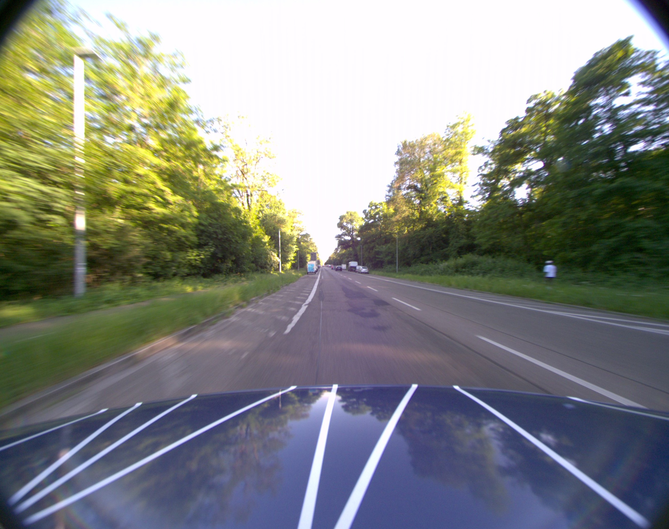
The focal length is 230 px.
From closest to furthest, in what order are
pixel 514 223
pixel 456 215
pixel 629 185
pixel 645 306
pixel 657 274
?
pixel 645 306, pixel 657 274, pixel 629 185, pixel 514 223, pixel 456 215

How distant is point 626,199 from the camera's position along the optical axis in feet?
41.4

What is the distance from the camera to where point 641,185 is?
12.1 metres

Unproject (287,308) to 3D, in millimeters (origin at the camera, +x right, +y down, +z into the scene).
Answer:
(-1949, 1669, 9517)

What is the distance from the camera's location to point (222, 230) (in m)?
16.4

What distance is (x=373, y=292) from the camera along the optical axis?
42.9 feet

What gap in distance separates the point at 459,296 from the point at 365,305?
5640mm

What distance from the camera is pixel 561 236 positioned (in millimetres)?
16319

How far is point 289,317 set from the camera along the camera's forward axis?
777 cm

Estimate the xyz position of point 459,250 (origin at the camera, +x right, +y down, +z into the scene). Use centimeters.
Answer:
(1760, -229, 3355)

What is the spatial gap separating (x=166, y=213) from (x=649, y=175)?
25563 millimetres

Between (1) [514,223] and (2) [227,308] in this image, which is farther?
(1) [514,223]

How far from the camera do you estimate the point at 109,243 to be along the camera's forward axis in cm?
989

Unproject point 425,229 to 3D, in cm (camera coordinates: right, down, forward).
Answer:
(1547, -648, 4031)

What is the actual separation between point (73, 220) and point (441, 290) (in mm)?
16926

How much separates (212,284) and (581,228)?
25.3 meters

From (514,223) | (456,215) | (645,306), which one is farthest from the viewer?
(456,215)

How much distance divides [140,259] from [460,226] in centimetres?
3457

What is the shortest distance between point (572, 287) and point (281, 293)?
47.8 ft

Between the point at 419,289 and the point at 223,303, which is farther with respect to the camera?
the point at 419,289

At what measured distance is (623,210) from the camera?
13760 mm

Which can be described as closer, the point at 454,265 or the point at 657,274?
the point at 657,274

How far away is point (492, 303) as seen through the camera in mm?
9764
